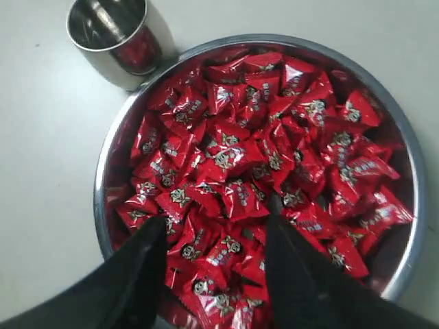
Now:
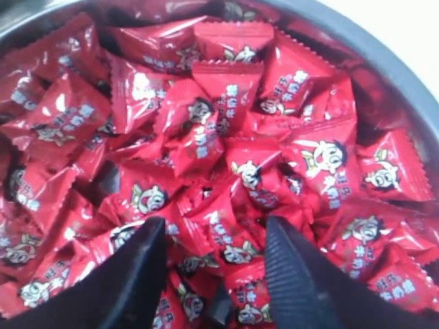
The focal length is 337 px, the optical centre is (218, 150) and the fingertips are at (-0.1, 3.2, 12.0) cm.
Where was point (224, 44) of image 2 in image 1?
[259, 65]
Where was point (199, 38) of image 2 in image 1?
[246, 64]
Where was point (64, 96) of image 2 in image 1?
[188, 96]
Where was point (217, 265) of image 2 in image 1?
[270, 173]
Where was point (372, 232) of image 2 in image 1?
[347, 142]
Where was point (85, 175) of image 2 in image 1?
[196, 140]
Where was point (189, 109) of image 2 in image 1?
[246, 90]
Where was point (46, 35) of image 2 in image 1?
[179, 72]
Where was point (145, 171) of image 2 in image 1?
[227, 127]
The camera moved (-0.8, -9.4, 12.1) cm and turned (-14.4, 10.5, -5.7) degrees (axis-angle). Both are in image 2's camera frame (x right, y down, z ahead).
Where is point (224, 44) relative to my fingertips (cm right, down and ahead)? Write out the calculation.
Match in image 1: (259, 65)
Lens distortion: small
Without the rotation = (259, 65) rotated by (14.4, -10.5, 5.7) degrees = (211, -30)
Disparity in y = -30 - 44 = -74 px
Pixels from centre = -30 - 150 = -180 px
Depth = (focal length · move down - pixels from centre · move ahead) / disparity = (337 · (-9.4) - (-180) · 12.1) / (-74) = (-3167.8 - (-2178)) / (-74) = -989.8 / (-74) = 13.4 cm
Right of the camera = (x - centre x) · depth / focal length = (224 - 218) · 13.4 / 337 = 0.2 cm
Down from the camera = (y - centre y) · depth / focal length = (44 - 150) · 13.4 / 337 = -4.2 cm
From the fingertips = (right, down, depth) - fingertips = (0.2, -4.2, 13.4) - (-0.1, 3.2, 12.0) = (0.3, -7.4, 1.4) cm
Would the fingertips close on that exact spot? no
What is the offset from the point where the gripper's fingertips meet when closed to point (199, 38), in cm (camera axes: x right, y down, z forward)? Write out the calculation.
Match in image 1: (246, 64)
Lens distortion: small
Without the rotation = (246, 64) rotated by (14.4, -10.5, 5.7) degrees = (197, -34)
Disparity in y = -34 - 38 = -72 px
Pixels from centre = -34 - 150 = -184 px
Depth = (focal length · move down - pixels from centre · move ahead) / disparity = (337 · (-9.4) - (-184) · 12.1) / (-72) = (-3167.8 - (-2226.4)) / (-72) = -941.4 / (-72) = 13.1 cm
Right of the camera = (x - centre x) · depth / focal length = (199 - 218) · 13.1 / 337 = -0.7 cm
Down from the camera = (y - centre y) · depth / focal length = (38 - 150) · 13.1 / 337 = -4.4 cm
From the fingertips = (right, down, depth) - fingertips = (-0.7, -4.4, 13.1) - (-0.1, 3.2, 12.0) = (-0.6, -7.6, 1.1) cm
Would the fingertips close on that exact spot? no
